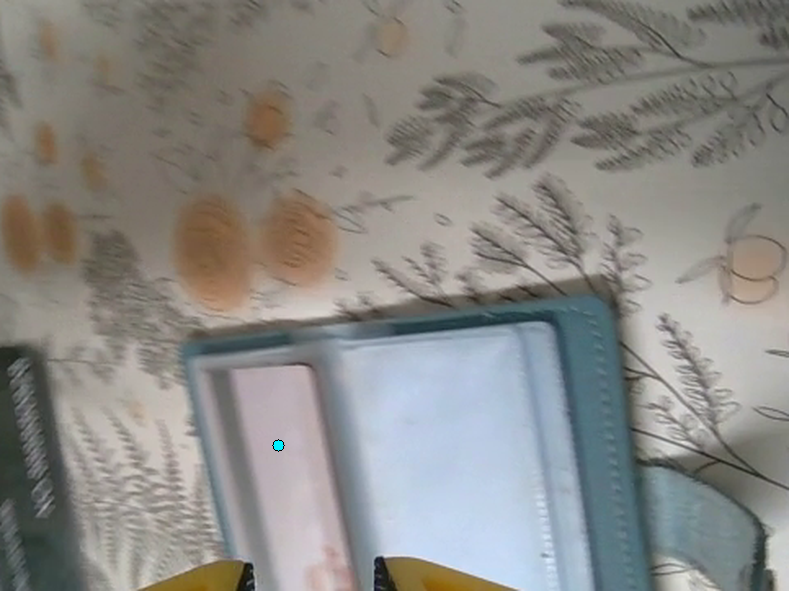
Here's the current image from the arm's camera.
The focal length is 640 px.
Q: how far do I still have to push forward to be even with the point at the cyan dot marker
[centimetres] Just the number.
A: 10.7
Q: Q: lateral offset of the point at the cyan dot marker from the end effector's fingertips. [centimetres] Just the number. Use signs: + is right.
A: -1.0
